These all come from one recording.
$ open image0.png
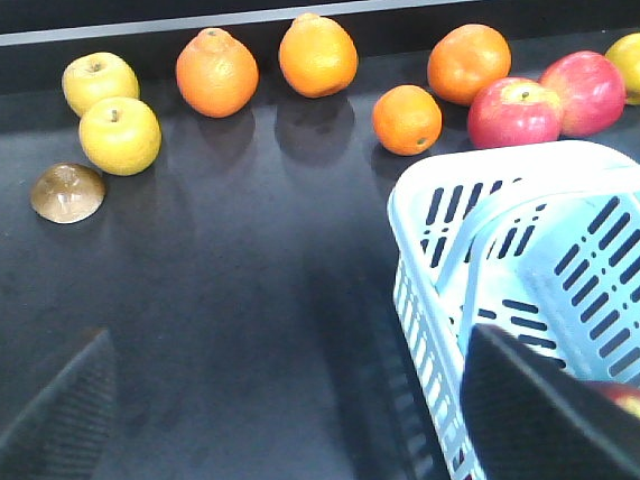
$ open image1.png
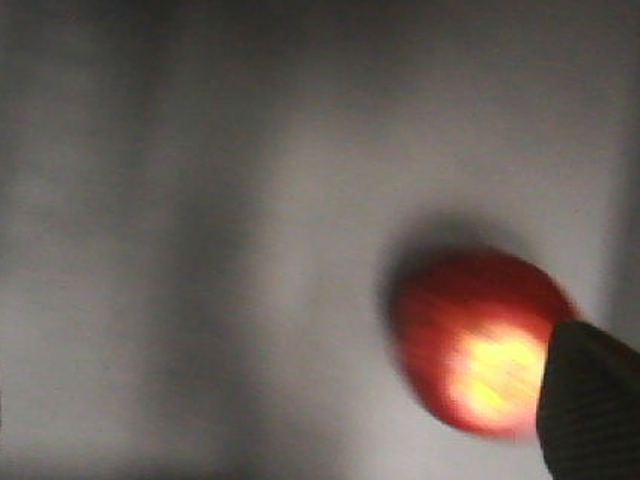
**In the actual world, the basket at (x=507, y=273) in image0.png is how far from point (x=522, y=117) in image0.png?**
About 6.3 inches apart.

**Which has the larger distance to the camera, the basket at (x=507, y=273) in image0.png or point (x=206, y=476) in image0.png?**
The basket at (x=507, y=273) in image0.png is the farther one.

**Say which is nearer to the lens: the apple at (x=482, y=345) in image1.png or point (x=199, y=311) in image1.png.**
Going with the apple at (x=482, y=345) in image1.png.

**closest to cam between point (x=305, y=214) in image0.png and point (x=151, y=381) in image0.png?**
Point (x=151, y=381) in image0.png, it seems.

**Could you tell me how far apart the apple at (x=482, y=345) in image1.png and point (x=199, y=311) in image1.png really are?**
I get 5.3 inches.

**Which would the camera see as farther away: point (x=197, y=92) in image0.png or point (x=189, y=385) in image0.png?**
That would be point (x=197, y=92) in image0.png.

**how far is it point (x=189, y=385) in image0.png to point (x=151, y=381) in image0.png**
They're about 1.2 inches apart.

